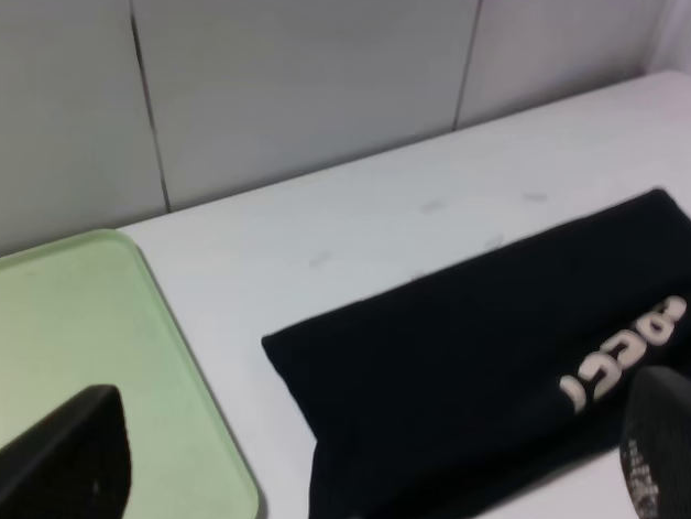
camera depth of the surface at <61, 184>: 664 millimeters
Euclidean distance the surface at <591, 476> to the surface at <61, 184>: 650 millimeters
the surface at <187, 302> depth estimate: 654 millimeters
the surface at <545, 54> camera distance: 888 millimeters
the surface at <569, 348> depth value: 599 millimeters
the surface at <578, 477> depth value: 113 millimeters
direct distance the surface at <187, 302>–the surface at <102, 423>: 569 millimeters
